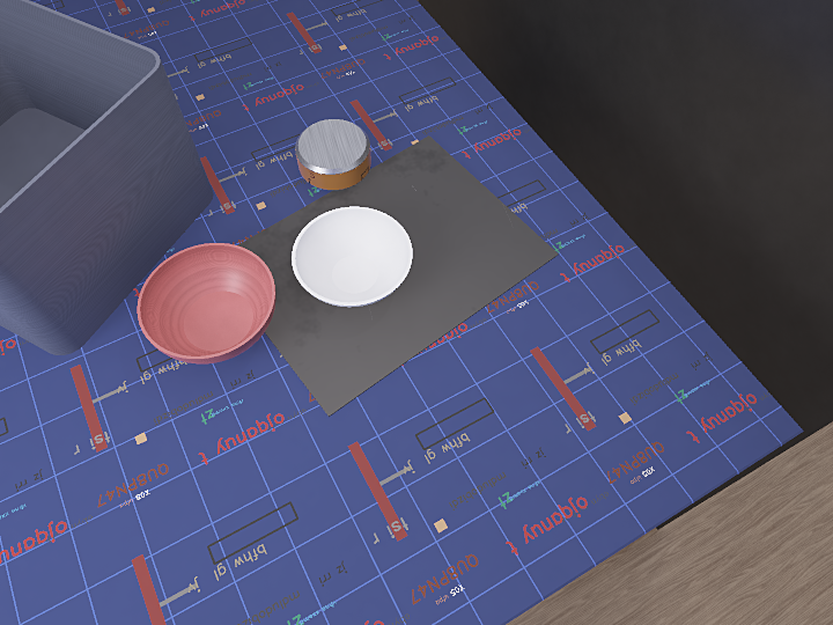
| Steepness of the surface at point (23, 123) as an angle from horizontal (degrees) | 0 degrees |
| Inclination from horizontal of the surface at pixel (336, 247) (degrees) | 39 degrees |
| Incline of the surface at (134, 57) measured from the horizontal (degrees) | 90 degrees |
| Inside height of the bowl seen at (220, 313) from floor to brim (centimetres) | 4 cm |
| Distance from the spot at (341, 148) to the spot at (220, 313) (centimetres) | 23 cm |
